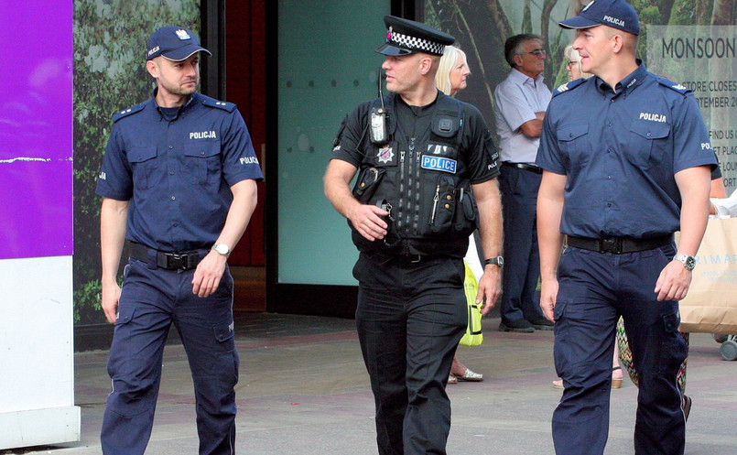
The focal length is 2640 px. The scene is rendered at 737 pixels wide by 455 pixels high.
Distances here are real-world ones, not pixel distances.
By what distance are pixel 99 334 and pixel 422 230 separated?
8.93 metres

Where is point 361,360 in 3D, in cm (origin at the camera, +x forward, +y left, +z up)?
(1923, 5, -97)

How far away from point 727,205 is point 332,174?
4.73 metres

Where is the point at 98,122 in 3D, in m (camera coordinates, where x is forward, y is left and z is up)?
(19.27, 1.97, 0.77)

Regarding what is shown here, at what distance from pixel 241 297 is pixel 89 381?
10483 millimetres

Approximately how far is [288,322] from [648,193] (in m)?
12.9

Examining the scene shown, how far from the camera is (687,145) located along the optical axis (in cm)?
1077

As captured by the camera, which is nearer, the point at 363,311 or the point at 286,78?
the point at 363,311

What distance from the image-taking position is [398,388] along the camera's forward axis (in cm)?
1115

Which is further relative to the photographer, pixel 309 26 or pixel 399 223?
pixel 309 26

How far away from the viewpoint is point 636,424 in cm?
1154

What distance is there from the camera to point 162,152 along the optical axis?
11102 millimetres

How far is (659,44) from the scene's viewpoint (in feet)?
87.0

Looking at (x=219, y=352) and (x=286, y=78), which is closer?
(x=219, y=352)

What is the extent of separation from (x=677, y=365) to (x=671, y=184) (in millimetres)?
795

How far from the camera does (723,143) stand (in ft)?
89.8

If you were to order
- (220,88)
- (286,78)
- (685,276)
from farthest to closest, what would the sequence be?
(286,78)
(220,88)
(685,276)

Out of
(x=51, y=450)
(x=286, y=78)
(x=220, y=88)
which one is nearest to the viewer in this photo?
(x=51, y=450)

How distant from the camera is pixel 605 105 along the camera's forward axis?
1101 centimetres

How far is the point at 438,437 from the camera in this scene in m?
10.5

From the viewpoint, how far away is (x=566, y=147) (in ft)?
36.4

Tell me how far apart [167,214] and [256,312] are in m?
14.0

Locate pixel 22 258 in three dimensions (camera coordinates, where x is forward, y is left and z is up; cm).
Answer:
(1256, 165, -15)
